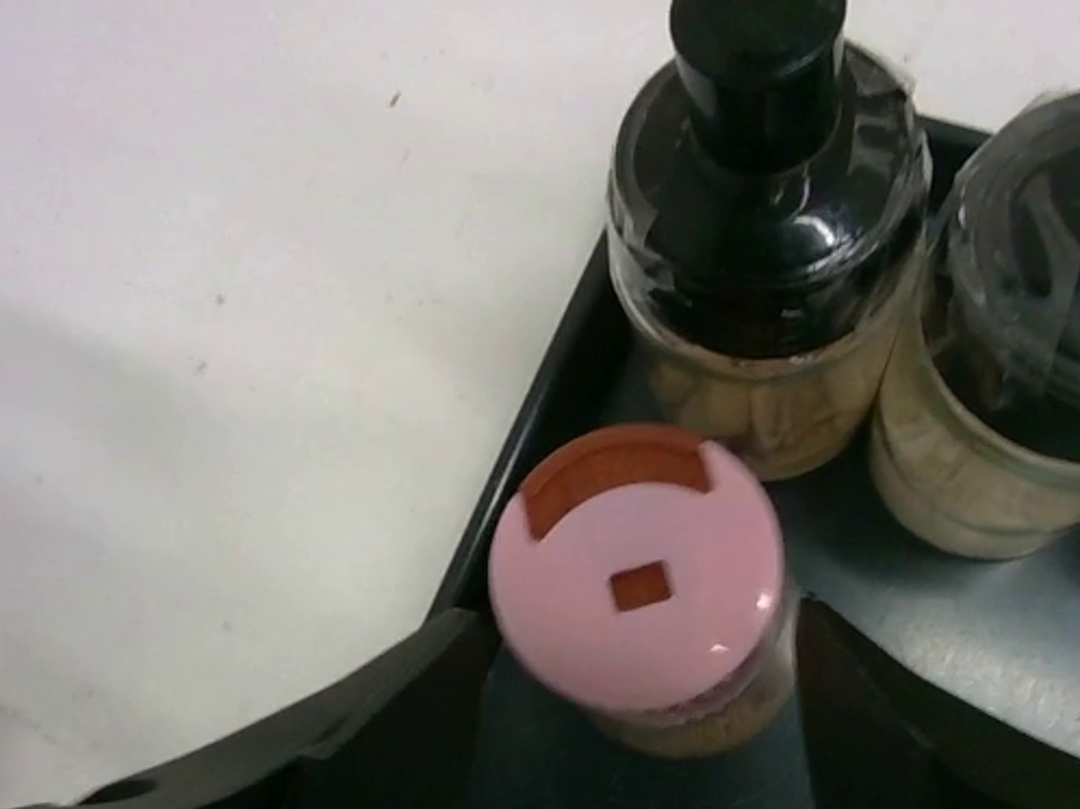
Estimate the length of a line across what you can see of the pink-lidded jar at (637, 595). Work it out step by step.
Physical span ≈ 4.6 cm
Edges: (501, 629), (783, 560)
Apparent span = √((783 - 501)² + (629 - 560)²) = 290 px
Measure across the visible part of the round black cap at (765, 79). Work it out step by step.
Physical span ≈ 2.3 cm
Edges: (682, 79), (838, 79)
Apparent span = 838 - 682 = 156 px
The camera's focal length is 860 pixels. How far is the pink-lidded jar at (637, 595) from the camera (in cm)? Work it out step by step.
Distance from the camera = focal length · physical span / apparent span = 860 · 4.6 / 290 = 13.6 cm
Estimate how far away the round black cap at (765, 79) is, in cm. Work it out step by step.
Distance from the camera = focal length · physical span / apparent span = 860 · 2.3 / 156 = 12.7 cm
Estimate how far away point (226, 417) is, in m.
0.27
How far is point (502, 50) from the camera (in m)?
0.29
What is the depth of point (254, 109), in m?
0.30
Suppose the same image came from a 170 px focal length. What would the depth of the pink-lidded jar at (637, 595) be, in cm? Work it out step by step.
Distance from the camera = focal length · physical span / apparent span = 170 · 4.6 / 290 = 2.7 cm
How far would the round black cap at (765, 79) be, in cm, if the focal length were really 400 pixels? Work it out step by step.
Distance from the camera = focal length · physical span / apparent span = 400 · 2.3 / 156 = 5.9 cm
